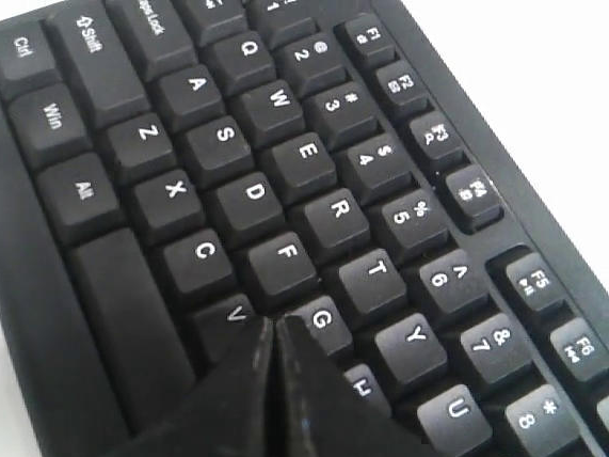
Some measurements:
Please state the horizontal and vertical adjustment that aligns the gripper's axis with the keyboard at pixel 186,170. 2.3 cm to the left, 4.0 cm up
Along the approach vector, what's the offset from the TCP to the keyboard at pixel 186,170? 4.1 cm
